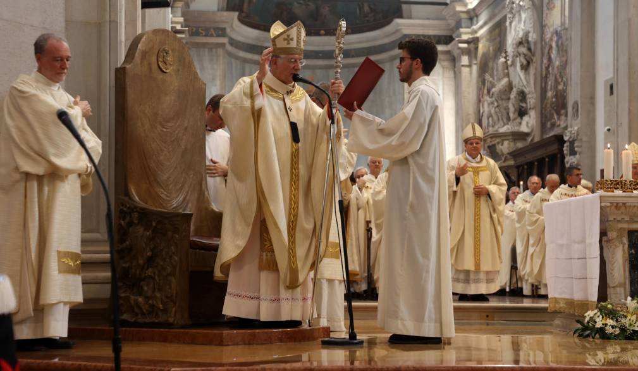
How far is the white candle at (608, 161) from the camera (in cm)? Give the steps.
Opposite edges: (609, 143), (608, 179)
True size ≈ 29.1 cm
Apparent size = sqrt((609 - 608)^2 + (179 - 143)^2) = 36 px
Focal length ≈ 890 px
Depth = focal length * true size / apparent size = 890 * 29.1 / 36 = 719.4 cm
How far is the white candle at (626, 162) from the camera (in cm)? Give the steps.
Opposite edges: (626, 144), (626, 179)
True size ≈ 29.3 cm
Apparent size = 179 - 144 = 35 px
Depth = focal length * true size / apparent size = 890 * 29.3 / 35 = 745.1 cm
